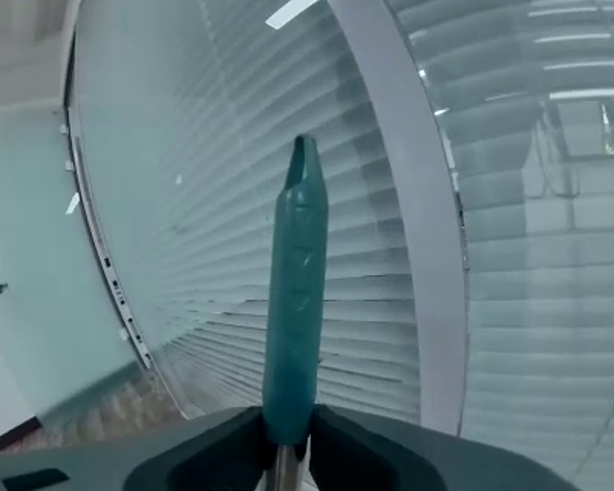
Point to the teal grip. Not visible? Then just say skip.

297,288

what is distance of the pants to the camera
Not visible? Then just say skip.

skip

